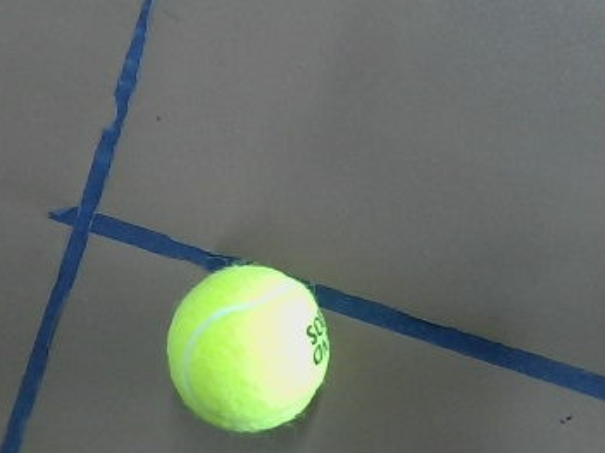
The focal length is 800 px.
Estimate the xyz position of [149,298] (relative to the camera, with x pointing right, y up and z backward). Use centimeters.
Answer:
(-7.4, -3.5, -39.0)

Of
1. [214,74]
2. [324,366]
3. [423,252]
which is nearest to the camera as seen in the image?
[324,366]

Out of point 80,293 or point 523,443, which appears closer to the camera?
point 523,443

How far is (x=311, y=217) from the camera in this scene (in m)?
0.37

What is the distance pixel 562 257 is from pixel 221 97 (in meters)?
0.18

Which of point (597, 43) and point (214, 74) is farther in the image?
point (214, 74)

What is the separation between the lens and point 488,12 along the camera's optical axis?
359 millimetres

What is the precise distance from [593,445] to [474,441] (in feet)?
0.17

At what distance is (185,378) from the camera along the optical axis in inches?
12.65

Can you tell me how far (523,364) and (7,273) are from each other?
25.4 cm

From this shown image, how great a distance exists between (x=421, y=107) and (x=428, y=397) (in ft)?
0.43

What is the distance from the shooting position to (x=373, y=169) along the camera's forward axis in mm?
368

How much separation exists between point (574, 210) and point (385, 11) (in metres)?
0.13

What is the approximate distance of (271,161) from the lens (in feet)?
1.24

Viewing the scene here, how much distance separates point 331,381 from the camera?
0.37 metres

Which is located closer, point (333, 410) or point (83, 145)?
point (333, 410)

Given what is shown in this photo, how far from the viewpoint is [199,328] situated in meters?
0.32

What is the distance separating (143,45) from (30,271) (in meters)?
0.12

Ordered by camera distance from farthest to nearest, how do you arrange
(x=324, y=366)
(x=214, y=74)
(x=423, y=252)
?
(x=214, y=74), (x=423, y=252), (x=324, y=366)

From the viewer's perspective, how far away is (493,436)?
0.35 m

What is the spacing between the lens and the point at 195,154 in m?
0.39

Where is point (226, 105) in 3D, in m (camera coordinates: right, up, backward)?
(-0.036, 0.058, -0.385)

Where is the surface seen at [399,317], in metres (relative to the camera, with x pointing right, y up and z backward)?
(0.044, -0.042, -0.362)
